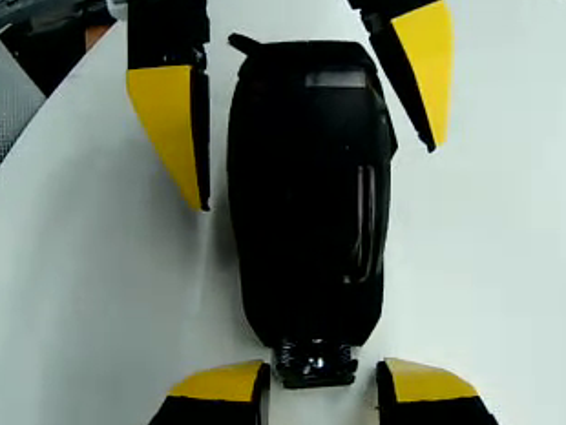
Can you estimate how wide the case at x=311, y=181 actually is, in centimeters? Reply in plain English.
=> For the case at x=311, y=181, the width is 4.4 cm.
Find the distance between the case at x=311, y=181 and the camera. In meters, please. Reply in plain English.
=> In camera coordinates, the case at x=311, y=181 has a depth of 0.100 m.
